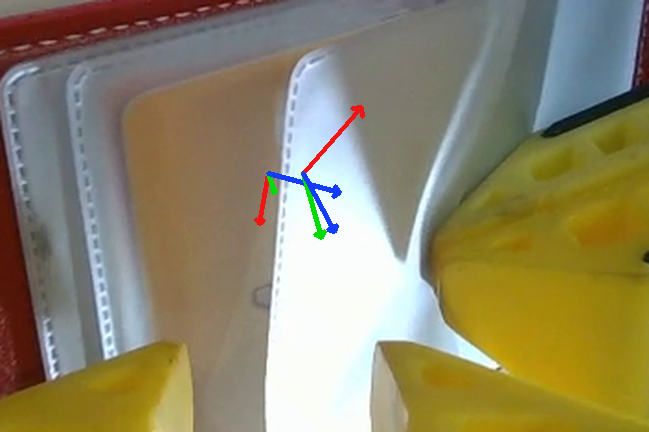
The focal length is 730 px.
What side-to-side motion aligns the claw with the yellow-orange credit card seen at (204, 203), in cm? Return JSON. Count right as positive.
{"right_cm": -1.1}
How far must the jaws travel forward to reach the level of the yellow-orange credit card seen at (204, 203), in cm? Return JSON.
{"estimate_cm": 1.7}
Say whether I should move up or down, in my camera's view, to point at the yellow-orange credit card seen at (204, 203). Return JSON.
{"estimate": "up"}
